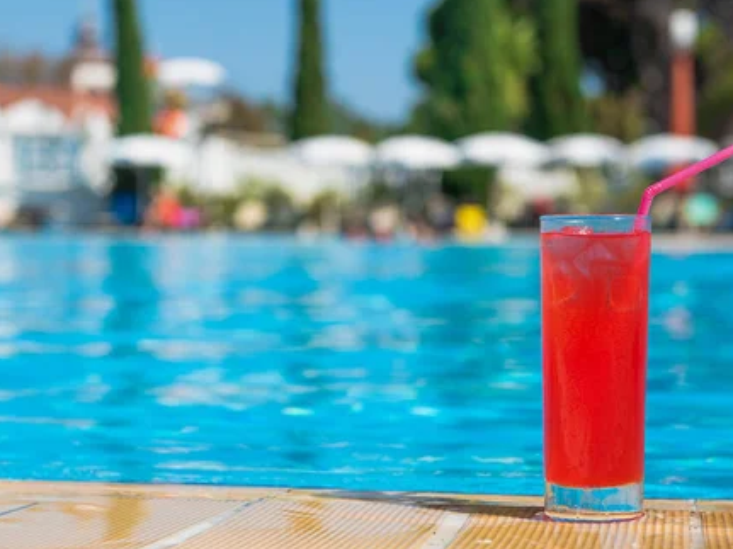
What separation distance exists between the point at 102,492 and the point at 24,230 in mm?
32116

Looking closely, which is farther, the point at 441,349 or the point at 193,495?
the point at 441,349

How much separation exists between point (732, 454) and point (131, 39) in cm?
3208

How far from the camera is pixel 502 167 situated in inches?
1335

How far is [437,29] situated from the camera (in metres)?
43.9

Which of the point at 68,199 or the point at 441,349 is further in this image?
the point at 68,199

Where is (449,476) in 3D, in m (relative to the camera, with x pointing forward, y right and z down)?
(4.71, 0.26, 0.62)

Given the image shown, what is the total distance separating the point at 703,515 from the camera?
3106 mm

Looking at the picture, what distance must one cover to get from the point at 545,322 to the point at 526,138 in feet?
103

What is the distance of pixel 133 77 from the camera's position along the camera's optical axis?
117 ft

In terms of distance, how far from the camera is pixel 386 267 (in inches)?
762

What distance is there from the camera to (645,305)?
3166 millimetres

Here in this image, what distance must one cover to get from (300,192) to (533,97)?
21.7 feet

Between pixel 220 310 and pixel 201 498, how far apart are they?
9.12 m

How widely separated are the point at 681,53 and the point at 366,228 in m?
6.78

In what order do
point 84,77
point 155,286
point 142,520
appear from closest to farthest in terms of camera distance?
point 142,520, point 155,286, point 84,77

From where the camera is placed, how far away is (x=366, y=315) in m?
11.8

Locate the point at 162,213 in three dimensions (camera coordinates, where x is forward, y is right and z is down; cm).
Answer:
(3174, -426, -128)

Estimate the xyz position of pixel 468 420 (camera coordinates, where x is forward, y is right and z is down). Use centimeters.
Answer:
(607, 41, 58)

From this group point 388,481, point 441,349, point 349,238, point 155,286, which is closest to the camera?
point 388,481

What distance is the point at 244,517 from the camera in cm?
305

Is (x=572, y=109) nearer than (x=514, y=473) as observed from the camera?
No

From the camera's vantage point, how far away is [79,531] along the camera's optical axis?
9.40 ft
